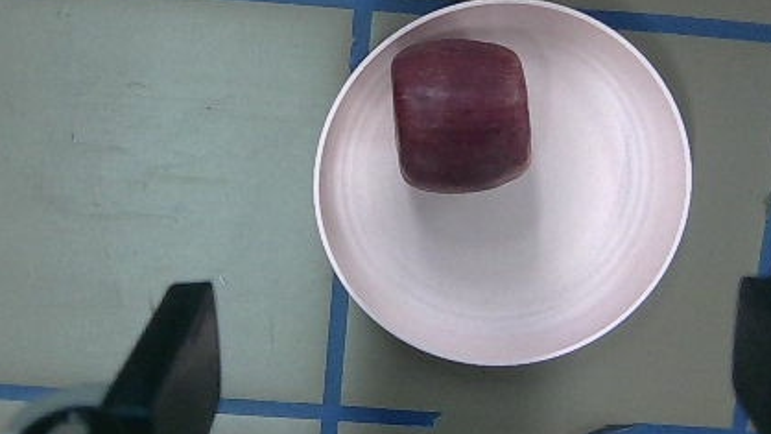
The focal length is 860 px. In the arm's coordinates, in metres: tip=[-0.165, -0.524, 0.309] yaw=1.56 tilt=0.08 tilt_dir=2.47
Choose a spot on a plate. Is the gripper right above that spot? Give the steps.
Plate: pixel (513, 274)
Going straight down, the gripper lands at: (424, 108)
Error right in the picture ≈ 0.051 m
Error up in the picture ≈ -0.104 m
Picture right, in the arm's axes = (cos(yaw), sin(yaw)) = (cos(1.56), sin(1.56)) = (0.011, 1.000)
Picture up, in the arm's axes = (-sin(yaw), cos(yaw)) = (-1.000, 0.011)
Move = error right * picture right + error up * picture up = 0.051 * (0.011, 1.000) + (-0.104) * (-1.000, 0.011) = (0.105, 0.050) m
New position = tip + move = (-0.165, -0.524) + (0.105, 0.050) = (-0.060, -0.474) m
Length of the move = sqrt(0.105^2 + 0.050^2) = 0.116 m
Lined up (within 0.02 m)? 0.116 >= 0.02, so no
